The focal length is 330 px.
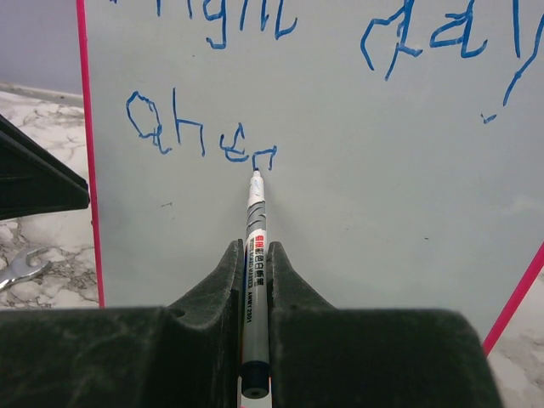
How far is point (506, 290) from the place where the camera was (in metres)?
0.185

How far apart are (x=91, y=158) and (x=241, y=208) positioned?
4.85 inches

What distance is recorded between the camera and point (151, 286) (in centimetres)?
27.8

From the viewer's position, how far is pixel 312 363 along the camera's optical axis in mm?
32

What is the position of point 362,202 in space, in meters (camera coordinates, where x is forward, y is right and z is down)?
(0.193, 0.051, -0.002)

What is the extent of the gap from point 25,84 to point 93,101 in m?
0.613

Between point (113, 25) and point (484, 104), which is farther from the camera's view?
point (113, 25)

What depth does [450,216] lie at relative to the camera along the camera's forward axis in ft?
0.589

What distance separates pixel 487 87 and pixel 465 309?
126mm

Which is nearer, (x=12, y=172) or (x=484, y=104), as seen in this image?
(x=484, y=104)

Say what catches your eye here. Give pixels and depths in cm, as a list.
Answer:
- marker (255,204): 17.3 cm

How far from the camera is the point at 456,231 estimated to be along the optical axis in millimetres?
182

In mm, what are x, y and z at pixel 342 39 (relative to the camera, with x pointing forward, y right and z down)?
(164, 34, -83)

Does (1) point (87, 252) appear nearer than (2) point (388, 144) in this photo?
No

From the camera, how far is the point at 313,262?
0.218m

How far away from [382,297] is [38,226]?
455 millimetres

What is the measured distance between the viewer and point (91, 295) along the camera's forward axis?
0.386 meters

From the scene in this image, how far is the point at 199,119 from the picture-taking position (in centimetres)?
20.6
